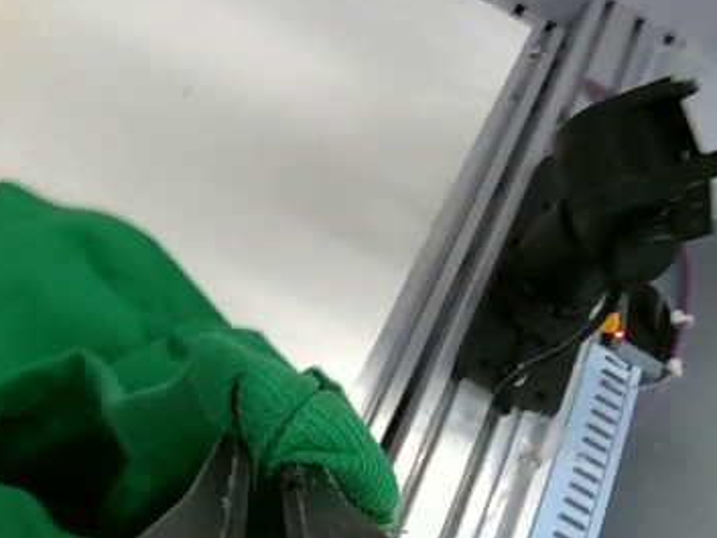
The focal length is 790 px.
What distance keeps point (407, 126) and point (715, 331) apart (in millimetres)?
262

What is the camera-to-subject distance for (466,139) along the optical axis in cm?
59.6

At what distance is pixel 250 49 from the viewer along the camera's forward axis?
56.8cm

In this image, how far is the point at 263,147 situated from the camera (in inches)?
20.83

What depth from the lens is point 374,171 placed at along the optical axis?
0.551 m

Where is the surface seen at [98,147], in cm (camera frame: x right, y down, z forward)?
(-16.1, -7.5, 48.6)

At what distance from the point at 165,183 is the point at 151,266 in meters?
0.068

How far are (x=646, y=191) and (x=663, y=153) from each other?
0.023 metres

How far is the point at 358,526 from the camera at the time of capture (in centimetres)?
9.6

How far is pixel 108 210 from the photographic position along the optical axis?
0.466 meters

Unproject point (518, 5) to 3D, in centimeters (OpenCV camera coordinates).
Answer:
(13.9, -23.0, 73.8)

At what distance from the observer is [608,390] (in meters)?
0.522

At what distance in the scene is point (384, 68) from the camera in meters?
0.605

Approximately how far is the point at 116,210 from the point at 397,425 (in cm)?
21.0

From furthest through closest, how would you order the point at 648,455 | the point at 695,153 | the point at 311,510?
the point at 648,455
the point at 695,153
the point at 311,510

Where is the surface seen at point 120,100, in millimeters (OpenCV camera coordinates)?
(-153, -108, 509)

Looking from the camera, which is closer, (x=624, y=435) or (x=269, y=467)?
(x=269, y=467)

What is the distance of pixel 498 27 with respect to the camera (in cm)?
67.1

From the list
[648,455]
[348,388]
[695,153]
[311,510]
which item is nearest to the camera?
[311,510]

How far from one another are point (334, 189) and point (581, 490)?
9.63 inches

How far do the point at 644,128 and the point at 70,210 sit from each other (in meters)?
0.310

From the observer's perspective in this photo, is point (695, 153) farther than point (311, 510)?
Yes

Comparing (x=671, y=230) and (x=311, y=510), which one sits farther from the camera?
(x=671, y=230)
